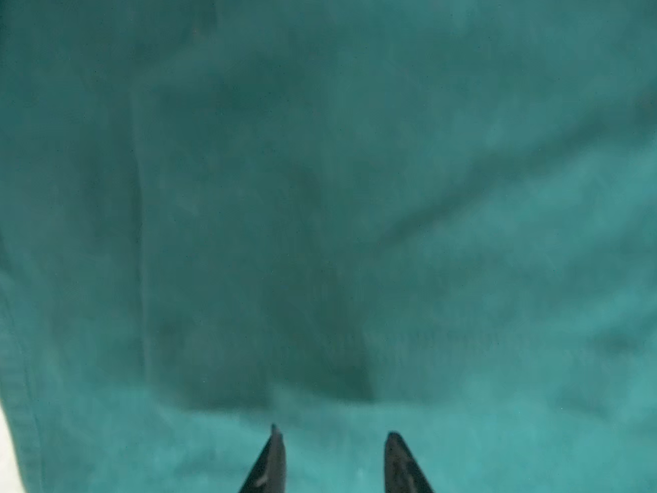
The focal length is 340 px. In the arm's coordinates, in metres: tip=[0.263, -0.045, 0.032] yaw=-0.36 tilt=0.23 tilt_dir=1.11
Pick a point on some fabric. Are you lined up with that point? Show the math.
Fabric: at (451, 203)
Going straight down, the gripper lands at: (331, 401)
Error right in the image ≈ 0.034 m
Error up in the image ≈ 0.063 m
Image right, in the arm's axes = (cos(yaw), sin(yaw)) = (cos(-0.36), sin(-0.36)) = (0.936, -0.352)
Image up, in the arm's axes = (-sin(yaw), cos(yaw)) = (0.352, 0.936)
Move = error right × image right + error up × image up = 0.034 × (0.936, -0.352) + 0.063 × (0.352, 0.936) = (0.054, 0.047) m
Target = tip + move = (0.263, -0.045) + (0.054, 0.047) = (0.317, 0.002) m
Length of the move = √(0.054² + 0.047²) = 0.072 m
Lined up (within 0.02 m)? 0.072 ≥ 0.02, so no
